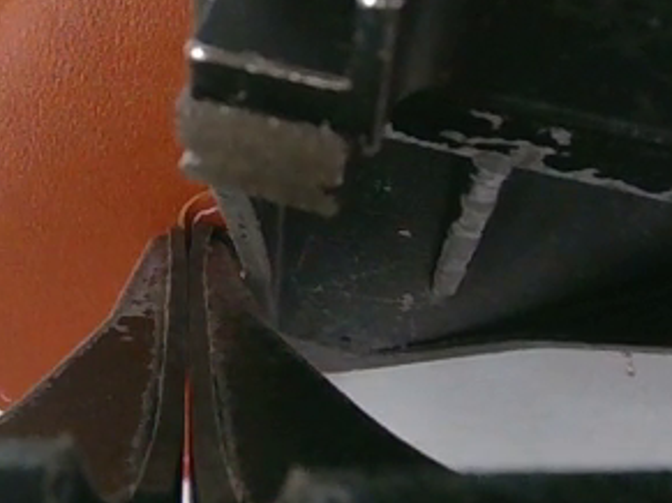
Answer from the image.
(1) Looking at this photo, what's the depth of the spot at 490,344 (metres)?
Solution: 0.120 m.
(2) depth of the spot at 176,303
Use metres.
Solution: 0.115 m.
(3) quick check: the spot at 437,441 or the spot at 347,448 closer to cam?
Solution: The spot at 347,448.
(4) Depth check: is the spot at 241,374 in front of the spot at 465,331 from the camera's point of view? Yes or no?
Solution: Yes.
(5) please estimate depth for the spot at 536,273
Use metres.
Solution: 0.110 m.
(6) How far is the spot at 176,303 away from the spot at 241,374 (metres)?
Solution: 0.024 m.
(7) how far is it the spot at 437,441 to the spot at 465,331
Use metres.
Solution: 0.075 m.
